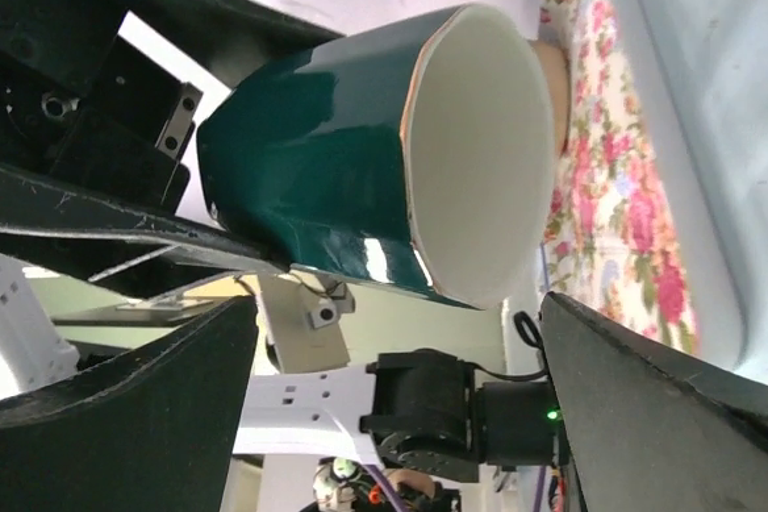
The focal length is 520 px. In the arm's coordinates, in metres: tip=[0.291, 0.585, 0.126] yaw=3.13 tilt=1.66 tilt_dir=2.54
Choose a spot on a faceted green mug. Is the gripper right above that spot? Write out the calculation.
Faceted green mug: pixel (387, 153)
Where the gripper would land: (496, 303)
Error right in the image ≈ -0.020 m
Error up in the image ≈ -0.044 m, ignoring height (the point only appears above the landing spot because of the viewpoint)
Image right, in the arm's axes = (cos(yaw), sin(yaw)) = (cos(3.13), sin(3.13)) = (-1.000, 0.012)
Image up, in the arm's axes = (-sin(yaw), cos(yaw)) = (-0.012, -1.000)
Move = error right * image right + error up * image up = -0.020 * (-1.000, 0.012) + (-0.044) * (-0.012, -1.000) = (0.021, 0.044) m
Target = tip + move = (0.291, 0.585) + (0.021, 0.044) = (0.312, 0.629) m
Length of the move = sqrt(0.021^2 + 0.044^2) = 0.049 m
Lined up (within 0.02 m)? 0.049 >= 0.02, so no
